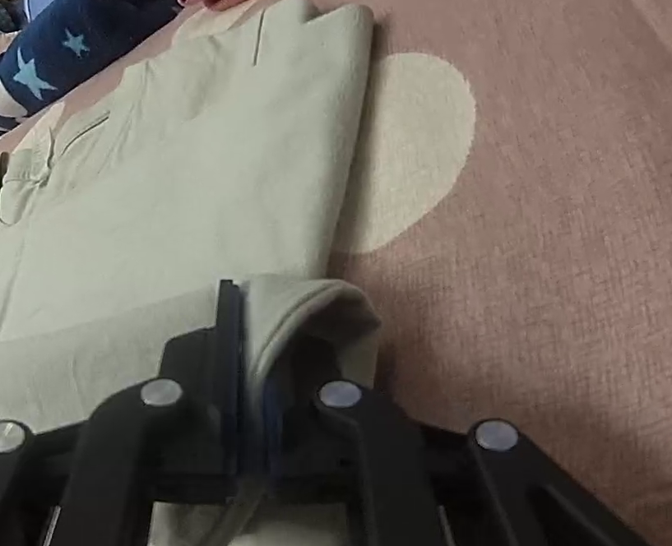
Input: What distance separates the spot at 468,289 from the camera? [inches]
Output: 4.7
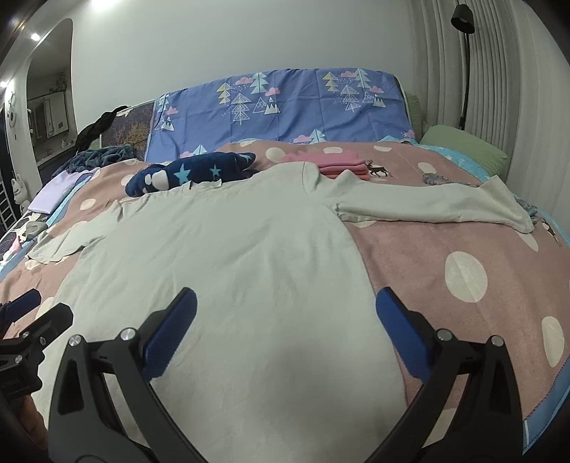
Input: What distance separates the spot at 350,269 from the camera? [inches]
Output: 8.6
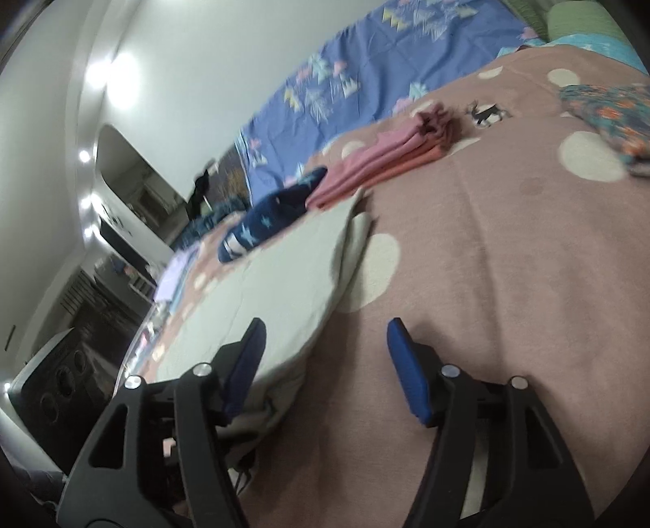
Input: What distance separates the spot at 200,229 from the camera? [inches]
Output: 51.6
